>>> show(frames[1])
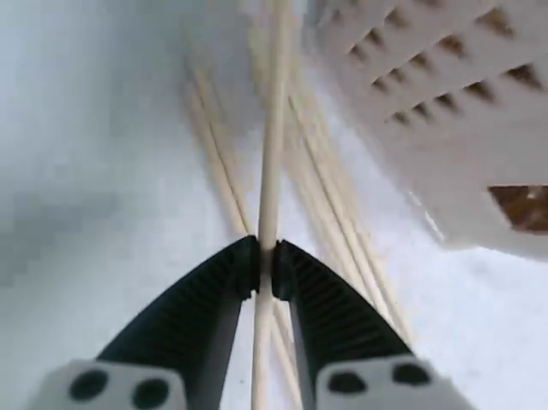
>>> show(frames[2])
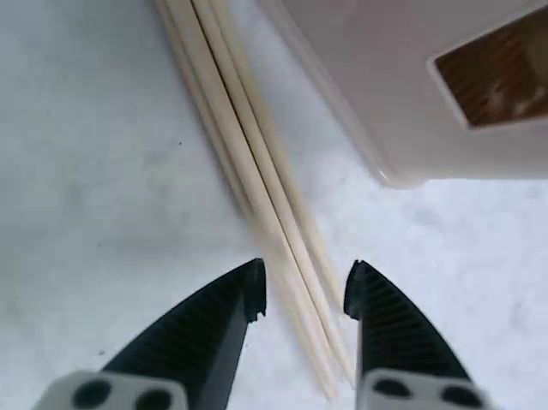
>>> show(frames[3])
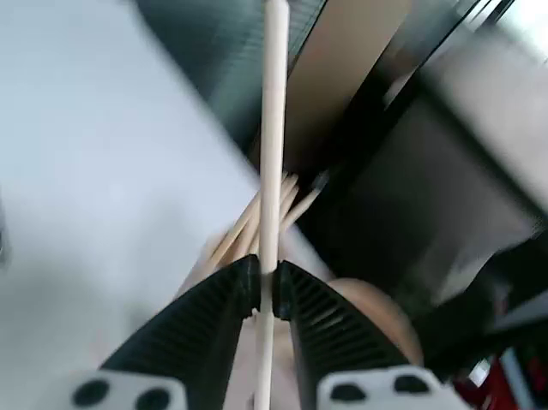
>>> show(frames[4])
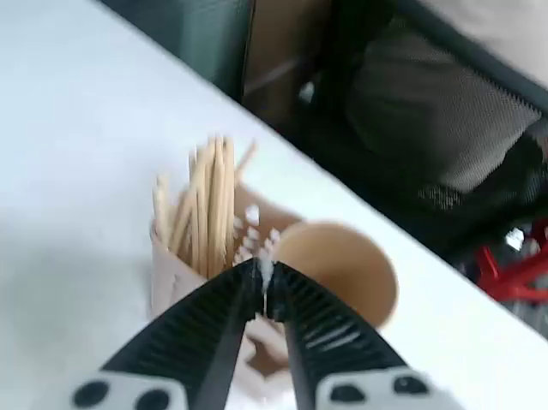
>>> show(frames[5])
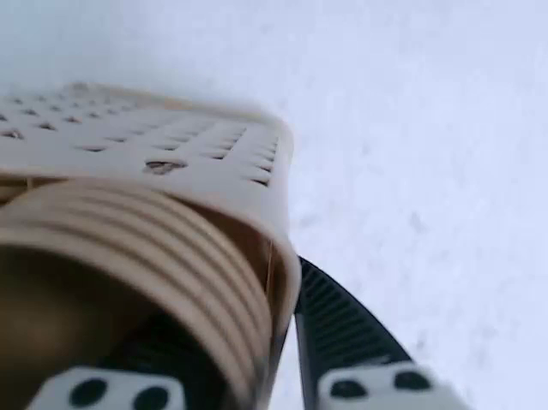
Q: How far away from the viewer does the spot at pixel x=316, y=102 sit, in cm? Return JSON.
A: {"estimate_cm": 22.9}
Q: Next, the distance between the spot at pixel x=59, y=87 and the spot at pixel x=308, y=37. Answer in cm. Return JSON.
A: {"estimate_cm": 15.0}
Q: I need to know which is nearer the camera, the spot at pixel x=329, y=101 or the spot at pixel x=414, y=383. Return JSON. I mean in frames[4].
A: {"estimate": "spot at pixel x=414, y=383"}
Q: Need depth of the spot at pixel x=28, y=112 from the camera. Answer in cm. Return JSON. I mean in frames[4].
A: {"estimate_cm": 42.9}
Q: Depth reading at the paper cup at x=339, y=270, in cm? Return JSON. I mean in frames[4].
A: {"estimate_cm": 26.3}
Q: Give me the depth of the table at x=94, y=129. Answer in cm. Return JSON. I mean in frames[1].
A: {"estimate_cm": 17.1}
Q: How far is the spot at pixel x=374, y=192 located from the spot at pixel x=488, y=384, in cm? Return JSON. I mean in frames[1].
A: {"estimate_cm": 12.1}
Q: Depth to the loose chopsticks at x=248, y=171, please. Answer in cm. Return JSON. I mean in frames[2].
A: {"estimate_cm": 15.0}
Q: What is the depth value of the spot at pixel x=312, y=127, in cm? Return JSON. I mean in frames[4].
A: {"estimate_cm": 74.0}
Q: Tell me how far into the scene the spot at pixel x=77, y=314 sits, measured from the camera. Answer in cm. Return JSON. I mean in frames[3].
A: {"estimate_cm": 32.2}
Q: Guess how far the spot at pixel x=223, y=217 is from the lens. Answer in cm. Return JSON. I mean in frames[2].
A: {"estimate_cm": 15.5}
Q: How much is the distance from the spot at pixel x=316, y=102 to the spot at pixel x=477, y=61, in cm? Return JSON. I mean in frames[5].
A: {"estimate_cm": 9.6}
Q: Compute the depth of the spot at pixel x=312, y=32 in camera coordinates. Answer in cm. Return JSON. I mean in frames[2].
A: {"estimate_cm": 14.8}
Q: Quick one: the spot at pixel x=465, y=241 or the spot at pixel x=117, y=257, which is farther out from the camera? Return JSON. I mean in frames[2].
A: {"estimate": "spot at pixel x=465, y=241"}
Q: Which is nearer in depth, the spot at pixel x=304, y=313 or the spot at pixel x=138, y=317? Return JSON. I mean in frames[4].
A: {"estimate": "spot at pixel x=304, y=313"}
